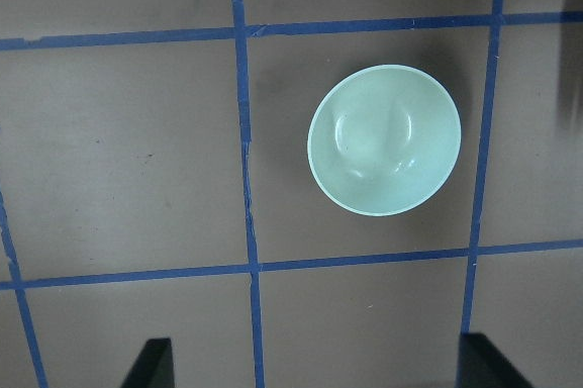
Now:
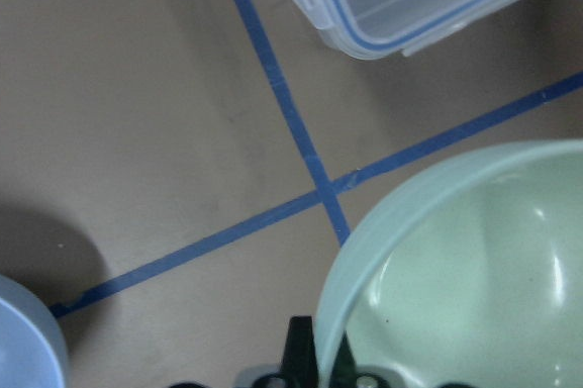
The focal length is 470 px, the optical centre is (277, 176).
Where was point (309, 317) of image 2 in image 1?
on the gripper
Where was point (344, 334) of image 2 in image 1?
on the gripper
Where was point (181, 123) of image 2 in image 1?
out of view
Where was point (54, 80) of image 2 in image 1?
out of view
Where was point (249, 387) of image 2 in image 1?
on the gripper
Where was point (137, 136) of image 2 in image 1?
out of view
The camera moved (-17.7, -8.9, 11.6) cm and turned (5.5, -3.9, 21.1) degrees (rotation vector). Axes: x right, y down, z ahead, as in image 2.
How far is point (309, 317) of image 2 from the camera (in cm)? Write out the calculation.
In image 1: it moves with the camera, so can't triangulate
Depth by eye ≈ 15.8 cm
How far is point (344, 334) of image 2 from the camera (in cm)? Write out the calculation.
In image 1: it moves with the camera, so can't triangulate
Depth by eye ≈ 14.0 cm
